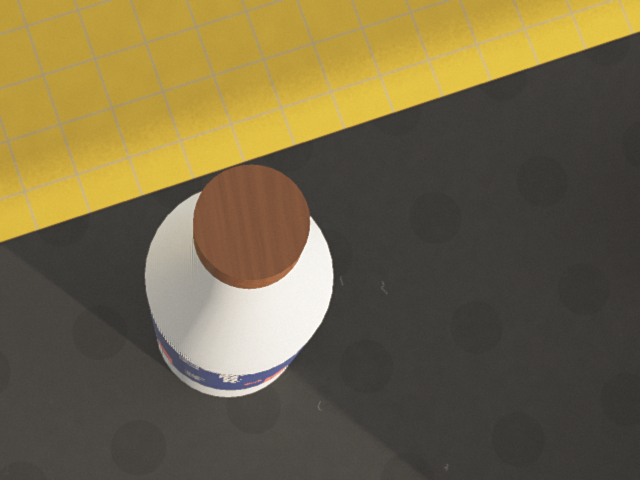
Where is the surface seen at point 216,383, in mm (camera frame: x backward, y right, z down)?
(-515, -38, 52)

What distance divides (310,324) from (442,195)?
6.92 inches

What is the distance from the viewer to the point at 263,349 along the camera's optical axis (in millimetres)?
438

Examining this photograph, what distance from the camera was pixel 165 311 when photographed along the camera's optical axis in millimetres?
440

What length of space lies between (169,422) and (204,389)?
0.091ft

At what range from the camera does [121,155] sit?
4.958ft

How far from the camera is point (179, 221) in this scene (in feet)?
1.434

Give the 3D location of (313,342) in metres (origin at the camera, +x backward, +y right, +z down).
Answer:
(-0.591, -0.003, 0.043)

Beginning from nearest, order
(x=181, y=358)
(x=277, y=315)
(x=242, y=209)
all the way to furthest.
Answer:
(x=242, y=209) < (x=277, y=315) < (x=181, y=358)

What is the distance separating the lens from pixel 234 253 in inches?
14.18

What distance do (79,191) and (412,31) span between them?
0.404 metres

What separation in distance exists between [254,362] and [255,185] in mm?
97

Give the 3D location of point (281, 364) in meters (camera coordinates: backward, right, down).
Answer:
(-0.478, -0.013, 0.042)

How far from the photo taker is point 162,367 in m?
0.583

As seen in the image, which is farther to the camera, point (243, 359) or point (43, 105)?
point (43, 105)

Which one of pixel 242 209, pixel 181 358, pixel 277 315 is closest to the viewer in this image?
pixel 242 209

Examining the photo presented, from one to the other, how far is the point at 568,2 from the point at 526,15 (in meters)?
0.051

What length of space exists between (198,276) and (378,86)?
1167mm

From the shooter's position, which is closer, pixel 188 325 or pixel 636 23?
pixel 188 325

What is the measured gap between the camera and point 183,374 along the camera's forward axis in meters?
0.543

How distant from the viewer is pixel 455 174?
0.609 m

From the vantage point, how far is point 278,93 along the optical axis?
1.538 metres
